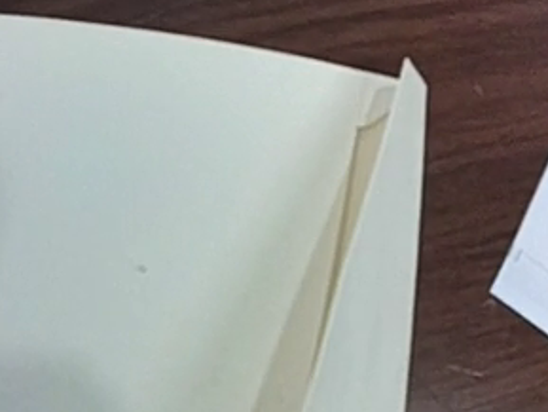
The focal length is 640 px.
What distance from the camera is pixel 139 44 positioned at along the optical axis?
0.457 feet

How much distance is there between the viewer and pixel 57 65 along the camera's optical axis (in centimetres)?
13.4

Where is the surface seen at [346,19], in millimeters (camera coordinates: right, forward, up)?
(17, 152, 46)

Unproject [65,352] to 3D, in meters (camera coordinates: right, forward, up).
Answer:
(-0.042, 0.121, -0.028)

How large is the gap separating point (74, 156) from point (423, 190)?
7.8 cm

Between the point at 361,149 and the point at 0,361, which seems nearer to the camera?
the point at 0,361

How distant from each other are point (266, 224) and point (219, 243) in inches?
0.43

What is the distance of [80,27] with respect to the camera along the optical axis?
0.451 ft

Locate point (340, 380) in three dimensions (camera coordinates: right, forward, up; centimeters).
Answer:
(1.4, 13.1, -3.7)

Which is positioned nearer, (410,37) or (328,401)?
(328,401)

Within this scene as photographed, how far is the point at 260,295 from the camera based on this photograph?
0.432ft

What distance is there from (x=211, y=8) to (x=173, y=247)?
2.26 inches

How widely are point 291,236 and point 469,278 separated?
0.044 metres

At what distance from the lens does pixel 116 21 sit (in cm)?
14.0

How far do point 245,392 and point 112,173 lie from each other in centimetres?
5.3

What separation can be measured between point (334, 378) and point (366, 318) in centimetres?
1.5

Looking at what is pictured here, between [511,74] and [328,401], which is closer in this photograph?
[328,401]

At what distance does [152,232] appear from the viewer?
0.130 meters

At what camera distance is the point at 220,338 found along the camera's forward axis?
0.128 meters

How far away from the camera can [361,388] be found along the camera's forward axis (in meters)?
0.132

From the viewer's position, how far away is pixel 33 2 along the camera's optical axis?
0.136m
